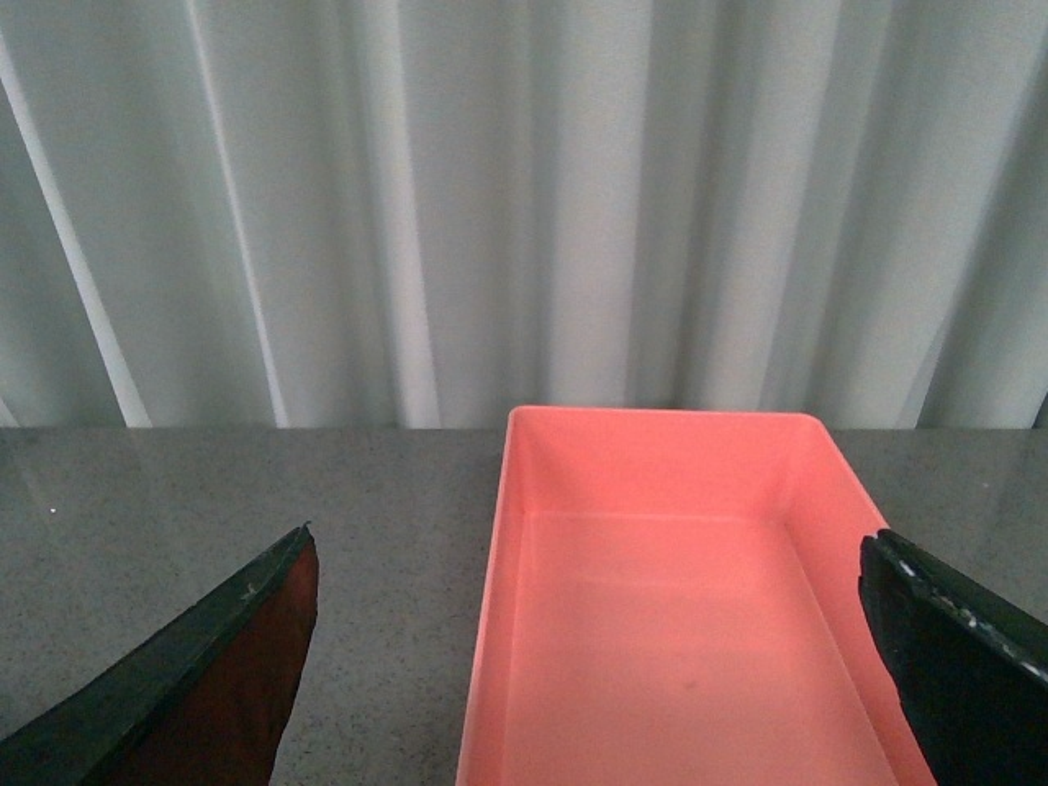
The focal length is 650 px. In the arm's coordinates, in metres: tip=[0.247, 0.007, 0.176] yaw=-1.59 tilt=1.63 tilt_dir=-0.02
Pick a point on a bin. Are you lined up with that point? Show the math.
Bin: pixel (655, 608)
Going straight down, the gripper lands: below the image
Offset right in the image ≈ 0.080 m
Offset up in the image ≈ 0.273 m
Image right, in the arm's axes = (cos(yaw), sin(yaw)) = (cos(-1.59), sin(-1.59)) = (-0.019, -1.000)
Image up, in the arm's axes = (-sin(yaw), cos(yaw)) = (1.000, -0.019)
Move = offset right * image right + offset up * image up = 0.080 * (-0.019, -1.000) + 0.273 * (1.000, -0.019) = (0.271, -0.085) m
New position = tip + move = (0.247, 0.007) + (0.271, -0.085) = (0.518, -0.078) m
Distance to move = sqrt(0.271^2 + (-0.085)^2) = 0.284 m
Lined up (within 0.02 m)? 0.284 >= 0.02, so no
